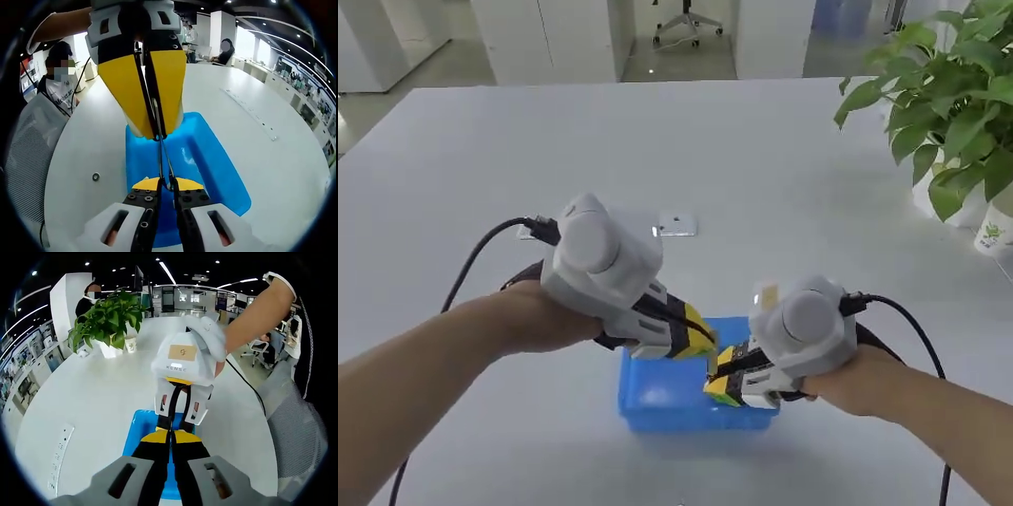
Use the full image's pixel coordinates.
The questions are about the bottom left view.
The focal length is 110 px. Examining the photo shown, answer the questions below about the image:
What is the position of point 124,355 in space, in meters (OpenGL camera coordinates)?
(-0.233, 0.128, -0.521)

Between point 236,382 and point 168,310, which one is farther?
point 168,310

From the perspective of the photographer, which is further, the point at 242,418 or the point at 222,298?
the point at 222,298

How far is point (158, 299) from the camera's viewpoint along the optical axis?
4.829m

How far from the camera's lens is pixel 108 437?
0.701ft

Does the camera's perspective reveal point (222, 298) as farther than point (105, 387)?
Yes

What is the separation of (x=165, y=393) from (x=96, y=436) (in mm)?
221

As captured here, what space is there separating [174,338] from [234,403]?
0.277 metres

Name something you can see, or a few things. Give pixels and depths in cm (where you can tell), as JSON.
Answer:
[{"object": "container", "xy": [137, 427], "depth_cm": 21.3}, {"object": "power strip", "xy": [60, 456]}]

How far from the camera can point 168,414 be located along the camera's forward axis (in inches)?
6.67

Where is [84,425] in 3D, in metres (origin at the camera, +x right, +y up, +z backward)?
(-0.247, -0.129, -0.229)

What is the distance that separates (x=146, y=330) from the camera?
0.852 metres

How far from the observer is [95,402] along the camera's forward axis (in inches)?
11.72

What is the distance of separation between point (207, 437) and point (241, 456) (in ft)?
0.332

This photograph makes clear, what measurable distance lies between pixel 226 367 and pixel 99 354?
70.0cm

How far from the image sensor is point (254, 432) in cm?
20.4

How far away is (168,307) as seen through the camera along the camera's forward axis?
512.8 cm

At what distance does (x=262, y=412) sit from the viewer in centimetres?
24.4
